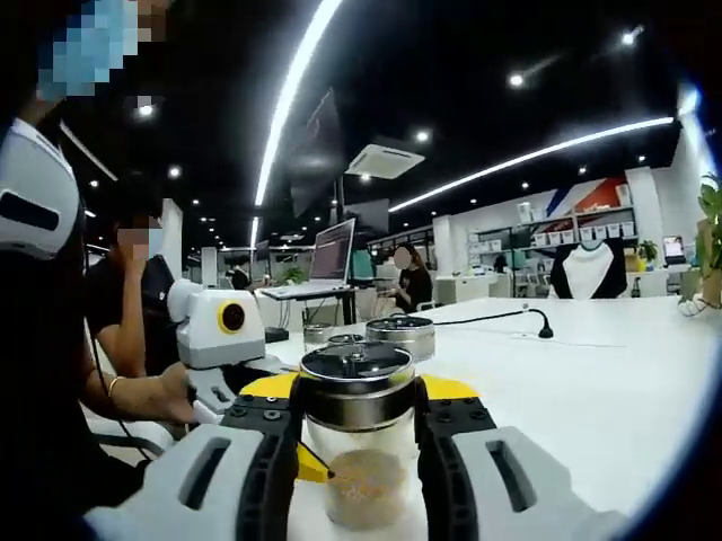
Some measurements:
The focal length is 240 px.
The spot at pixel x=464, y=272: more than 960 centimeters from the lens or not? no
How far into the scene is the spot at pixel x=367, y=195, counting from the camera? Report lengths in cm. about 494.4 centimeters
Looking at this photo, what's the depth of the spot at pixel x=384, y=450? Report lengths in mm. about 82 millimeters
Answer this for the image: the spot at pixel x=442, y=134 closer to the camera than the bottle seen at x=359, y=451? no
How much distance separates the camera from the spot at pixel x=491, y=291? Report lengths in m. about 3.450 meters
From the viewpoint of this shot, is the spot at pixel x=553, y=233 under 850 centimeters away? yes
